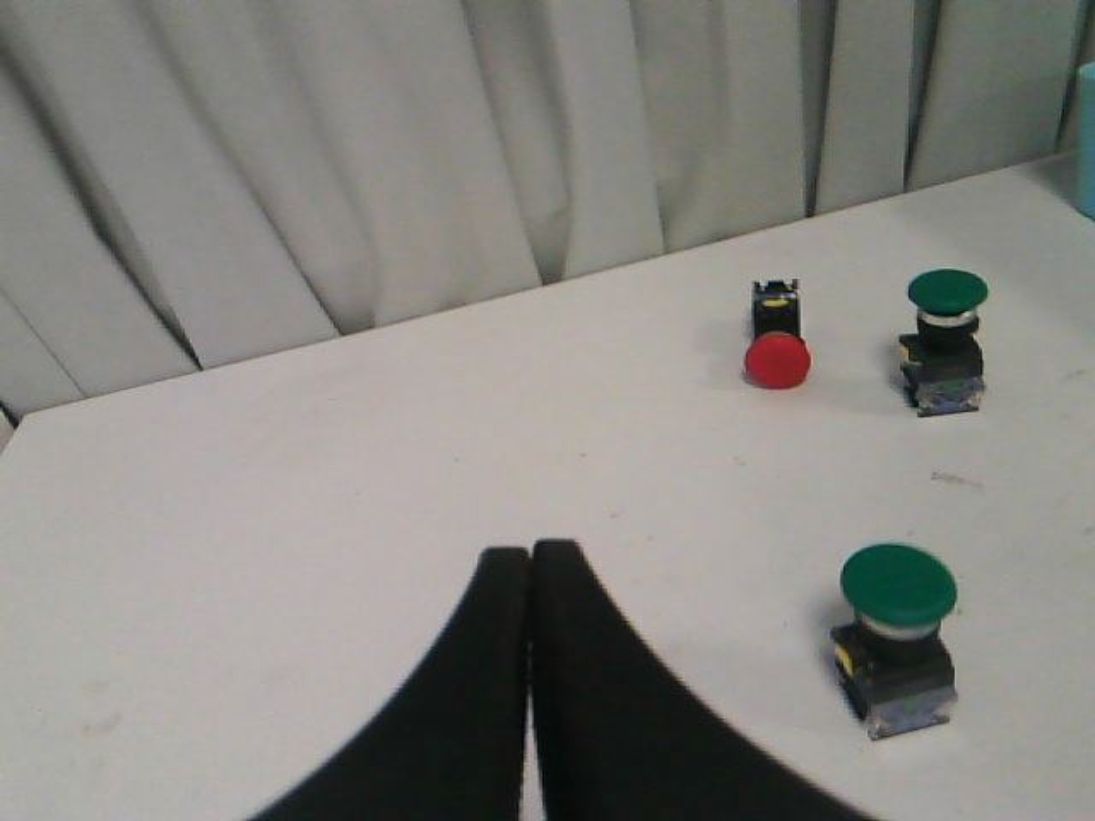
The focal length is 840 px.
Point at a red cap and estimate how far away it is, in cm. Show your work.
Position in the image: (777, 360)
Endpoints: (745, 360), (810, 360)
Size in the image = 810 − 745 = 65 px
Actual size ≈ 3.7 cm
Distance = focal length × actual size / size in the image = 840 × 3.7 / 65 = 47.8 cm
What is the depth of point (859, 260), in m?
0.616
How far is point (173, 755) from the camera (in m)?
0.375
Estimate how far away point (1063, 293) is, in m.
0.548
